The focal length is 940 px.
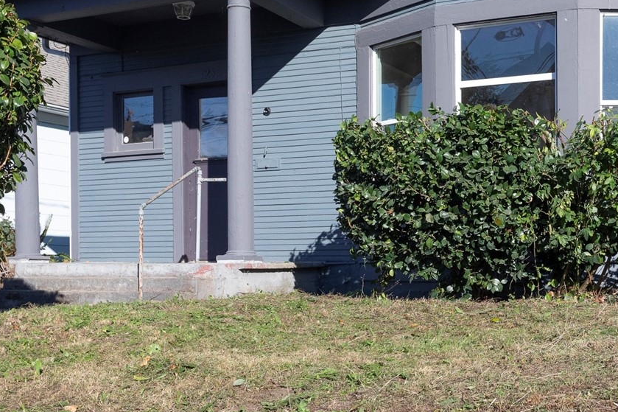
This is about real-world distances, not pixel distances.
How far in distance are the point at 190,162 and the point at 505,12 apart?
4.33 meters

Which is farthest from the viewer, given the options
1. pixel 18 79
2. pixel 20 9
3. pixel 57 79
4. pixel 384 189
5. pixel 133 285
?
pixel 57 79

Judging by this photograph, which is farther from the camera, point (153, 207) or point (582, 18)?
point (153, 207)

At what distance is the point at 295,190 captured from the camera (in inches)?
400

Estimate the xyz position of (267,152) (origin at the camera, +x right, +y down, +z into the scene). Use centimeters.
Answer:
(-45, -59, 1038)

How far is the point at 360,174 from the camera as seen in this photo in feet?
24.8

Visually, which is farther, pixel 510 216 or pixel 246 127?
pixel 246 127

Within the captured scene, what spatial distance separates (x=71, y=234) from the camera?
481 inches

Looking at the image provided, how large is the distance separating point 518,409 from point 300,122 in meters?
6.68

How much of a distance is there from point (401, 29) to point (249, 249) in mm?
2626

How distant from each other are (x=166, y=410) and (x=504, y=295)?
3.60 meters

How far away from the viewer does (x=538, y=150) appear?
685cm

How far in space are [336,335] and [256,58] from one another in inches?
212

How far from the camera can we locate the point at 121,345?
5543 millimetres

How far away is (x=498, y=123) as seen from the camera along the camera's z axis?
6881 mm

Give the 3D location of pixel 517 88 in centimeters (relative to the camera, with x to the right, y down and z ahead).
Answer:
(192, -108, 850)

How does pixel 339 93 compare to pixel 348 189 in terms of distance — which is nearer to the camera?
pixel 348 189

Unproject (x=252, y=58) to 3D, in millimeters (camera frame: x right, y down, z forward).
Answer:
(-619, -1621, 10342)

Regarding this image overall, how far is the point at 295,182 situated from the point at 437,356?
543cm

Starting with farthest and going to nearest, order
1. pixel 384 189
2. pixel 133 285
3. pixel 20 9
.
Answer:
pixel 20 9
pixel 133 285
pixel 384 189

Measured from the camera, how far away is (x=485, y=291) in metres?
7.10

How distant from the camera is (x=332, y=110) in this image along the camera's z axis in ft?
32.5

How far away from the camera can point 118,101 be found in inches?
462
